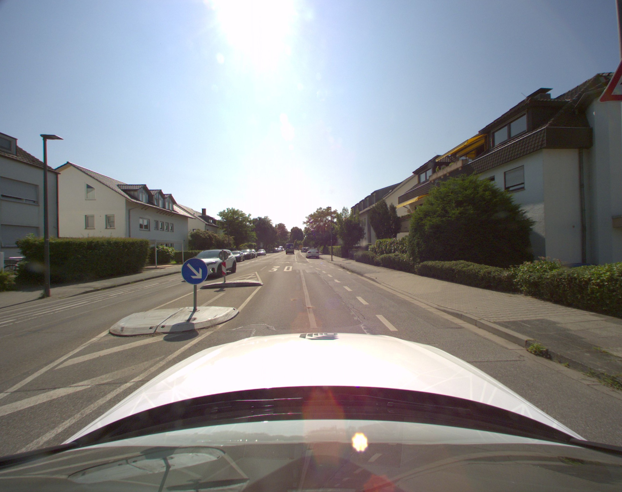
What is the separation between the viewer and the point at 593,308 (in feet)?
15.6

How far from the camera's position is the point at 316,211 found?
5241 cm

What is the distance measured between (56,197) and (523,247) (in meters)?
29.4

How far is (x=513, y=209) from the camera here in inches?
386

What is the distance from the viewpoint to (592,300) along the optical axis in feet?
15.6

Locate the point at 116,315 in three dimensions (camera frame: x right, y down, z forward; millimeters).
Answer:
(-5198, 1834, 6079)

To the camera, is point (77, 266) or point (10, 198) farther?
point (10, 198)

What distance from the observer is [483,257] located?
9457mm

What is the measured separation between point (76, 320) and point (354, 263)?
17.4 m

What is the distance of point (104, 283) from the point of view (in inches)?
504

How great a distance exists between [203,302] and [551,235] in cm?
1474

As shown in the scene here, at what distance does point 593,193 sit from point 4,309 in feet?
75.6

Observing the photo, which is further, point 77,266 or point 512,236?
point 77,266

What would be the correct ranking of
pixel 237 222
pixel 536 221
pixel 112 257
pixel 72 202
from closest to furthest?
pixel 536 221
pixel 112 257
pixel 72 202
pixel 237 222

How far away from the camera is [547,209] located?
1055cm

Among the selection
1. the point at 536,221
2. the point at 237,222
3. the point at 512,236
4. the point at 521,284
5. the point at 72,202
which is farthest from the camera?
the point at 237,222

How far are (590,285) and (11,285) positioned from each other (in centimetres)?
1911

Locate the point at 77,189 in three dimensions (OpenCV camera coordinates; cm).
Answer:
(-2467, -560, 2417)

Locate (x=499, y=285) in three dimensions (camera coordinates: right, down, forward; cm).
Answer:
(551, 120, 698)

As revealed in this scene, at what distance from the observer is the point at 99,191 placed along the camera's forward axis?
80.0ft

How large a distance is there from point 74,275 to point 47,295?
3.80 m

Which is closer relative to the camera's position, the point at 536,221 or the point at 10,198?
the point at 536,221

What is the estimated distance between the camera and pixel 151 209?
27.9 meters
